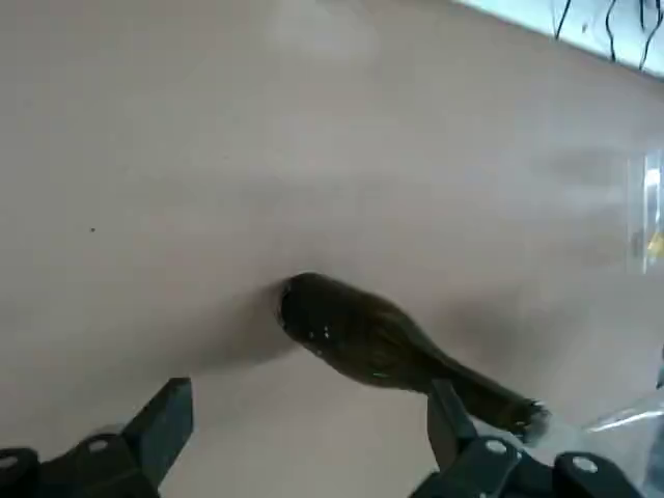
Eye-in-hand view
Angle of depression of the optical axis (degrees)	57 degrees
